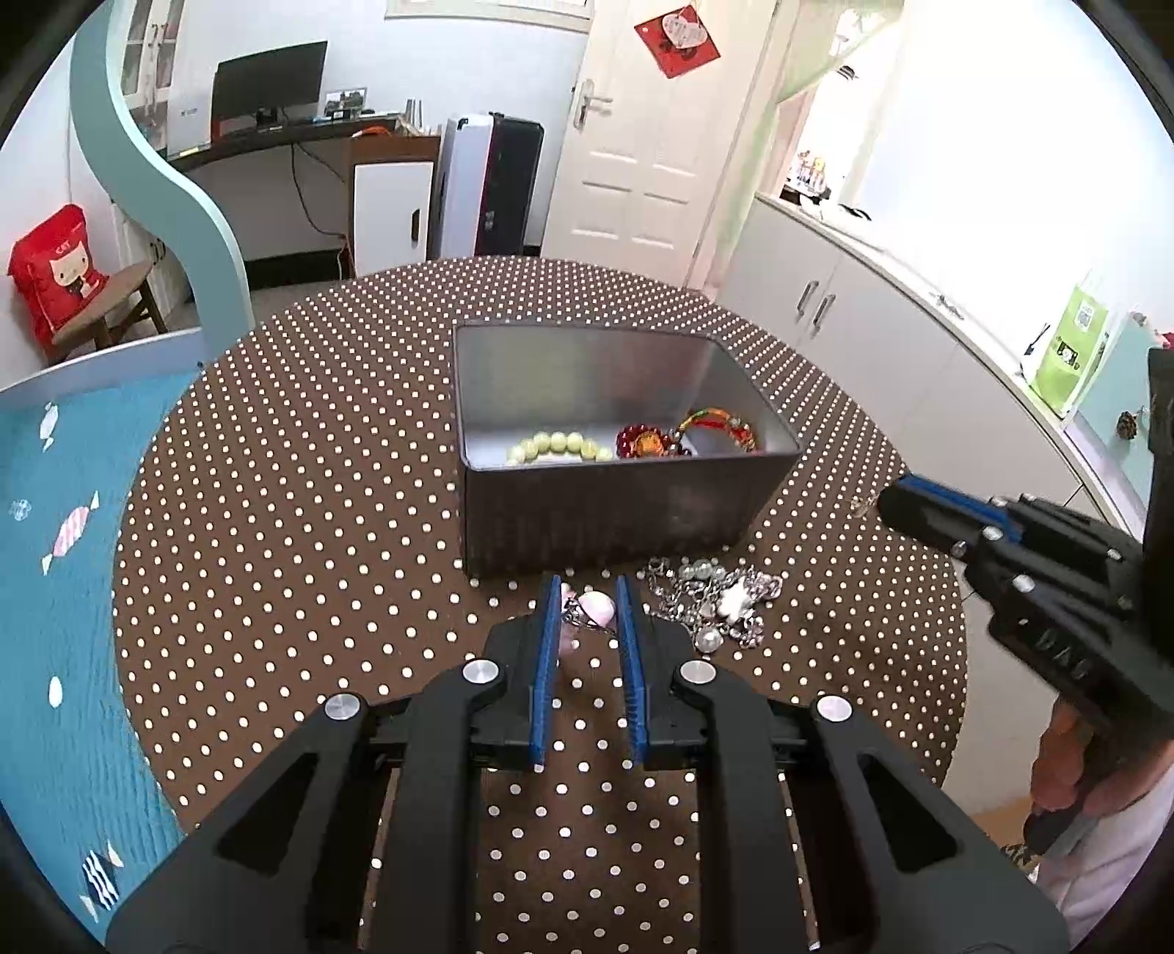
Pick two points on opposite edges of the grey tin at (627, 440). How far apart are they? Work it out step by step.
Physical span ≈ 11.6 cm
Endpoints: (624, 328), (632, 562)
Span in pixels = sqrt((632 - 624)^2 + (562 - 328)^2) = 234 px
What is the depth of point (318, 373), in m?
0.249
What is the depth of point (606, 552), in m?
0.193
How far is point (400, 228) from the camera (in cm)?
125.8
